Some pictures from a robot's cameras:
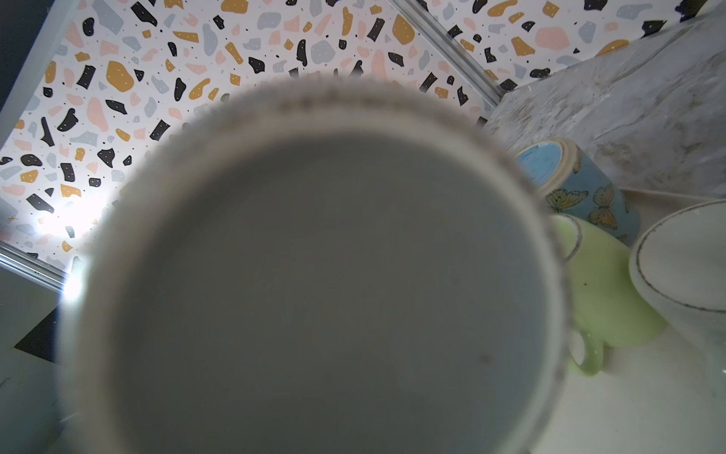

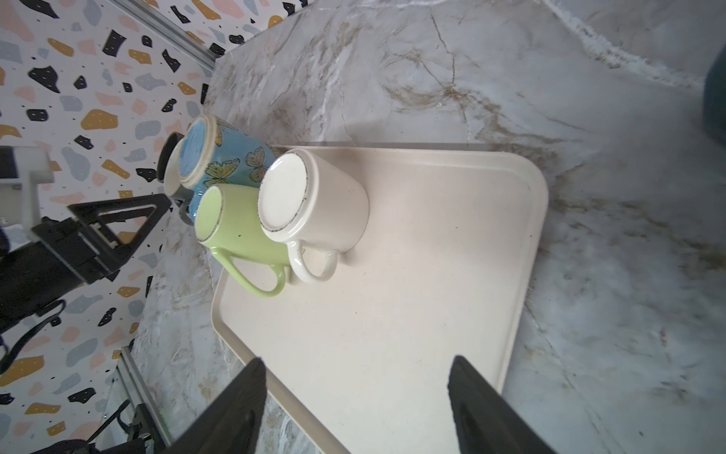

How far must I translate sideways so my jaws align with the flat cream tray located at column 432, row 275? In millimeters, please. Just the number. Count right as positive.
61
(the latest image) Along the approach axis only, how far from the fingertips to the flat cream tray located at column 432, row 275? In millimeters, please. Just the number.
112
